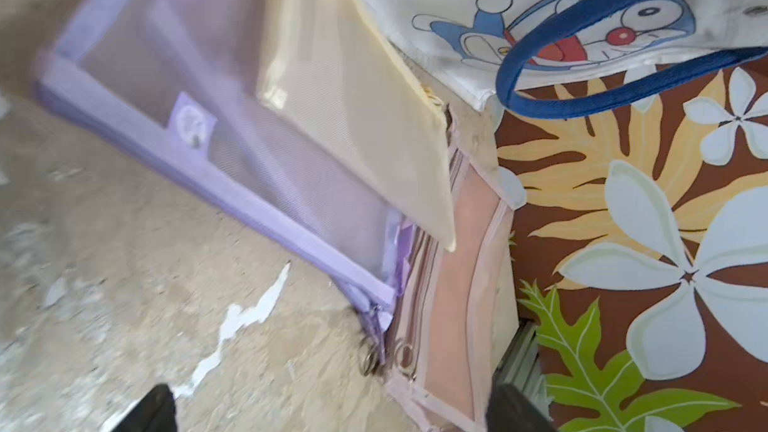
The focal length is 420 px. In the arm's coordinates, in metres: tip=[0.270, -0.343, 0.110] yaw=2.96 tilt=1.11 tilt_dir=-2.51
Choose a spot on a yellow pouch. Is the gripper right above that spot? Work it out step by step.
Yellow pouch: at (347, 93)
Where the gripper would land: (119, 364)
Offset right in the picture ≈ 0.095 m
Offset up in the picture ≈ 0.120 m
Picture right, in the arm's axes = (cos(yaw), sin(yaw)) = (cos(2.96), sin(2.96)) = (-0.984, 0.181)
Picture up, in the arm's axes = (-sin(yaw), cos(yaw)) = (-0.181, -0.984)
Move = offset right · picture right + offset up · picture up = 0.095 · (-0.984, 0.181) + 0.120 · (-0.181, -0.984) = (-0.115, -0.101) m
Goal = tip + move = (0.270, -0.343) + (-0.115, -0.101) = (0.155, -0.444) m
Distance to move = √((-0.115)² + (-0.101)²) = 0.153 m
Lined up (within 0.02 m)? 0.153 ≥ 0.02, so no
